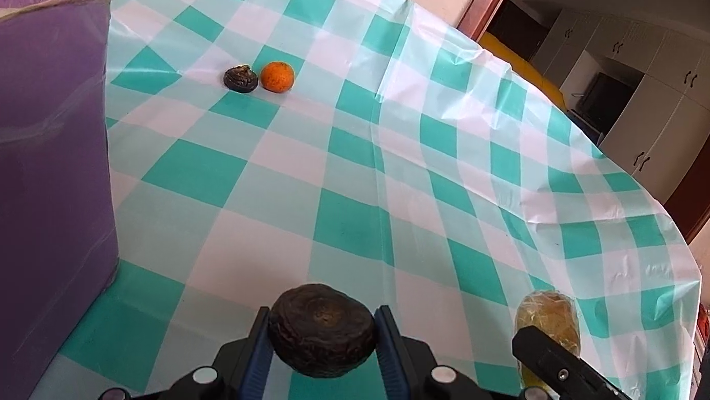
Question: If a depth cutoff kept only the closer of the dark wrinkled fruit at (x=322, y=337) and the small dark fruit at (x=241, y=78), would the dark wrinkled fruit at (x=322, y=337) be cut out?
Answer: no

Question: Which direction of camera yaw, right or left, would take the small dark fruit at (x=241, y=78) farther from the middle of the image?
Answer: right

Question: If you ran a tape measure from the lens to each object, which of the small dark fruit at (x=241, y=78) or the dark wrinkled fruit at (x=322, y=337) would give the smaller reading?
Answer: the dark wrinkled fruit

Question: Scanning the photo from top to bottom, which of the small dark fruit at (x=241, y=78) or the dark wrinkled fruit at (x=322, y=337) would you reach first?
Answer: the small dark fruit

